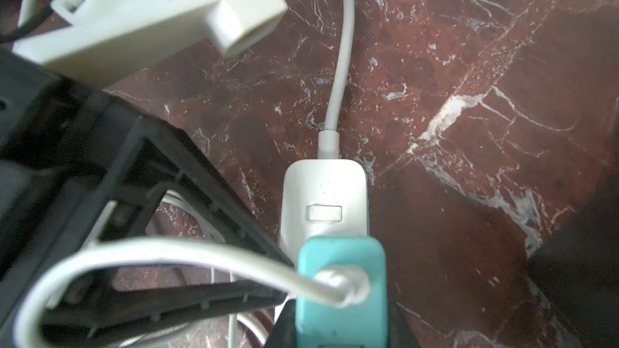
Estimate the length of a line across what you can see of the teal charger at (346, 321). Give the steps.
Real span ~ 2.5 cm
Edges: (295, 321), (387, 322)
Span in the image = sqrt((387 - 295)**2 + (322 - 321)**2) = 92 px
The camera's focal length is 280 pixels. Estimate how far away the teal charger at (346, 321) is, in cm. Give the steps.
Distance from the camera = focal length * real span / span in the image = 280 * 2.5 / 92 = 7.6 cm
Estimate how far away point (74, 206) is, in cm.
7.3
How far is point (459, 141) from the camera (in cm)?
15.8
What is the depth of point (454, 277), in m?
0.14
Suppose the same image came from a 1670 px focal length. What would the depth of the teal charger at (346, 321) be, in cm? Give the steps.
Distance from the camera = focal length * real span / span in the image = 1670 * 2.5 / 92 = 45.4 cm
